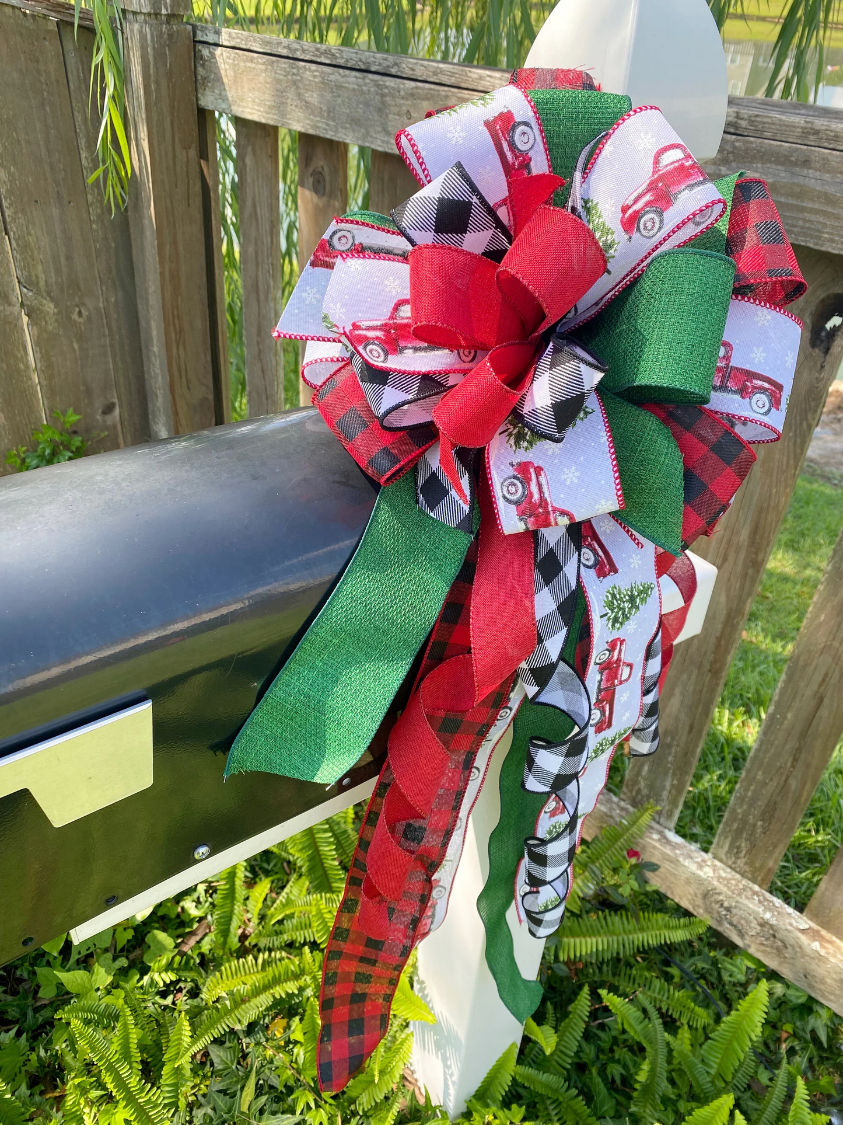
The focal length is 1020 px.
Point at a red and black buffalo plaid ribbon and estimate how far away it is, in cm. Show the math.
Pixel: (426, 838)
Edge pixels: (332, 1090), (475, 541)
Apparent span = √((475 − 332)² + (1090 − 541)²) = 567 px
Real span ≈ 37.1 cm
Depth = focal length × real span / apparent span = 1020 × 37.1 / 567 = 66.7 cm
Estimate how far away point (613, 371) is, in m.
0.505
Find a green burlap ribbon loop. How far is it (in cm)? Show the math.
Pixel: (356, 646)
Edge pixels: (280, 772), (430, 518)
Apparent span = √((430 − 280)² + (772 − 518)²) = 295 px
Real span ≈ 14.9 cm
Depth = focal length × real span / apparent span = 1020 × 14.9 / 295 = 51.5 cm
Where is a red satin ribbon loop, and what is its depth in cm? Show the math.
Pixel: (550, 267)
Edge pixels: (527, 331), (573, 215)
Apparent span = √((573 − 527)² + (331 − 215)²) = 125 px
Real span ≈ 5.7 cm
Depth = focal length × real span / apparent span = 1020 × 5.7 / 125 = 46.5 cm
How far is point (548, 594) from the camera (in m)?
0.524
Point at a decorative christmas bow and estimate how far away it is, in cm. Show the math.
Pixel: (520, 496)
Edge pixels: (338, 1087), (614, 94)
Apparent span = √((614 − 338)² + (1087 − 94)²) = 1031 px
Real span ≈ 52.3 cm
Depth = focal length × real span / apparent span = 1020 × 52.3 / 1031 = 51.7 cm
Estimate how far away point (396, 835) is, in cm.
61.5
